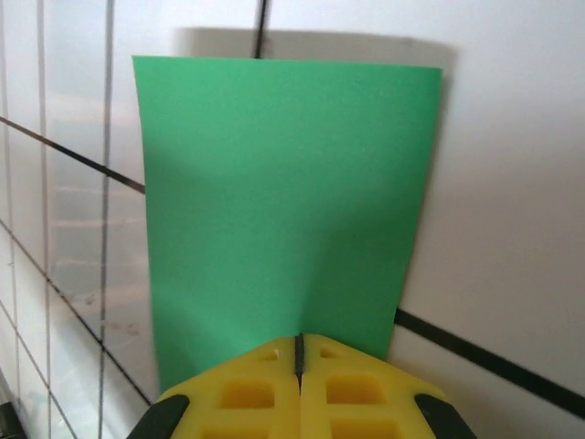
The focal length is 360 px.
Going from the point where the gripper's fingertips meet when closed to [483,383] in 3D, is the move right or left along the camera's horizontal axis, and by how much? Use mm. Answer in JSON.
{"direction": "right", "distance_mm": 36}

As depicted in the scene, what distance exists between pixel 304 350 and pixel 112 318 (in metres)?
0.148

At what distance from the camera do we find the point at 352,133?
7.8 centimetres

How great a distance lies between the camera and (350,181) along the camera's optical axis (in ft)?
0.262

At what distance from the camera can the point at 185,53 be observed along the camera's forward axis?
12.5 cm

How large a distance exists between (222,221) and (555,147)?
0.083 meters

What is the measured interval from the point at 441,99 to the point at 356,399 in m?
0.062

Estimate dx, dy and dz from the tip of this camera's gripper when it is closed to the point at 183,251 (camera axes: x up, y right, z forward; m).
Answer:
(0.025, -0.040, 0.034)

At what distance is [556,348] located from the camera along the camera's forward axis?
6.2 cm

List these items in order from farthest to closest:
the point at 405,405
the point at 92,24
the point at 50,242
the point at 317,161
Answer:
the point at 50,242 > the point at 92,24 > the point at 317,161 > the point at 405,405

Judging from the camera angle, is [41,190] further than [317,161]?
Yes

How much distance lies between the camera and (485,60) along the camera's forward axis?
0.212 feet

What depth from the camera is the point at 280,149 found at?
90mm

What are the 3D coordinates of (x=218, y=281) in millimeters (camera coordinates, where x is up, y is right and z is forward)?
(-19, -24, 116)

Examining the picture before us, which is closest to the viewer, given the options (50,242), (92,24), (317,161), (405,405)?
(405,405)

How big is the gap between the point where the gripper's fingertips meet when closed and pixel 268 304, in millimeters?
17

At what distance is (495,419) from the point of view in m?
0.070

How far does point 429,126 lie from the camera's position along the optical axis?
0.231ft

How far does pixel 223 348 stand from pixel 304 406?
0.218ft

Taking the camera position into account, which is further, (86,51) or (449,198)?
(86,51)

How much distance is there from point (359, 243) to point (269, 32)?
63 mm

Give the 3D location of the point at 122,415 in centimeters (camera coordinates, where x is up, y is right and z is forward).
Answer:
(-10.4, -9.2, 19.4)

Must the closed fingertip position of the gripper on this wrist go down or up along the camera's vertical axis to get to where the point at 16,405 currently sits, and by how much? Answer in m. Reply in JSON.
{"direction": "down", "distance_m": 0.162}

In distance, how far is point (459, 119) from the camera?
0.225 ft

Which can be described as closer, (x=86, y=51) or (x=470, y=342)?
(x=470, y=342)

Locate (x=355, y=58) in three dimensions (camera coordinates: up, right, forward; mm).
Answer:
(38, 14, 82)

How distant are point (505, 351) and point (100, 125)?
188 mm
